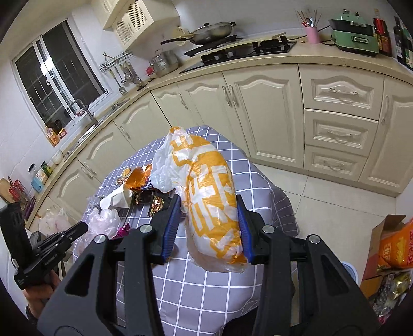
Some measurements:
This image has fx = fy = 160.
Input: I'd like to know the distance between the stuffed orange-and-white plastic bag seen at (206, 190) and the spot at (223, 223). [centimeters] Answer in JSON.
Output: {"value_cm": 2.5}
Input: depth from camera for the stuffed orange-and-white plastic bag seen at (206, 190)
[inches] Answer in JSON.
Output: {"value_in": 4.2}
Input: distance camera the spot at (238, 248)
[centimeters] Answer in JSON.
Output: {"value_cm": 8.8}
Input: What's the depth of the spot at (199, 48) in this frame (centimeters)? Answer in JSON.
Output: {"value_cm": 85.7}
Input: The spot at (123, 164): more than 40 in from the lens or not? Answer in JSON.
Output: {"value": false}
